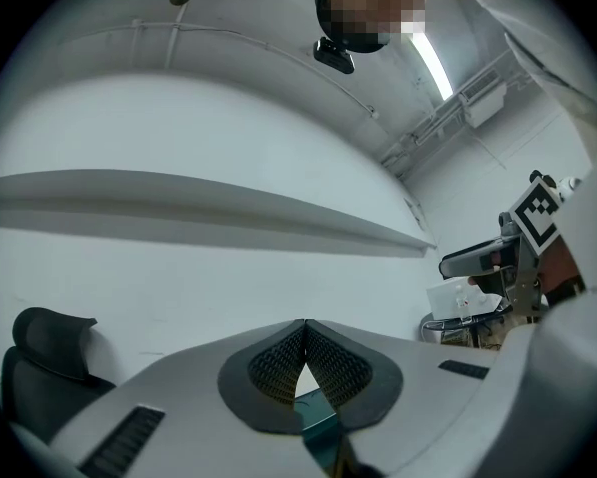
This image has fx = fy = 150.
farther of point (291, 276) and point (172, 302): Point (291, 276)
closer to camera (point (435, 204) vs point (299, 238)): Point (299, 238)
point (332, 193) z distance from camera: 798mm
camera depth of point (308, 372): 446mm
